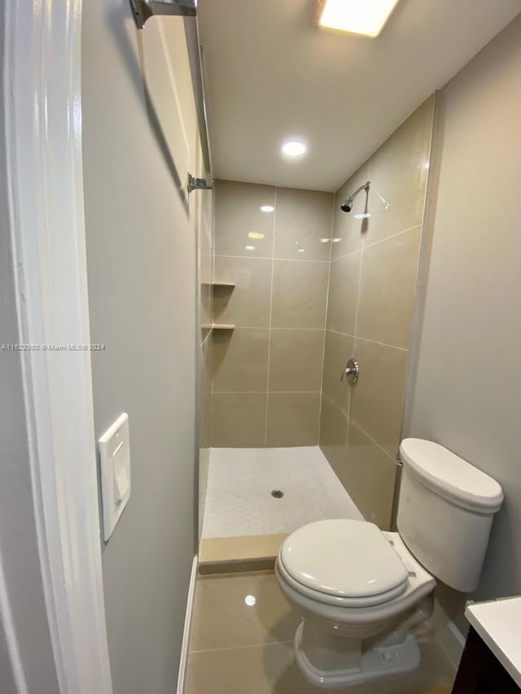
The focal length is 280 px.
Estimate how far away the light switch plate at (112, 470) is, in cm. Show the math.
Edges: (126, 413), (105, 542)
Real span: about 17.8 cm
Span in pixels = sqrt((126 - 105)^2 + (542 - 413)^2) = 131 px
Depth = focal length * real span / span in pixels = 280 * 17.8 / 131 = 38.0 cm
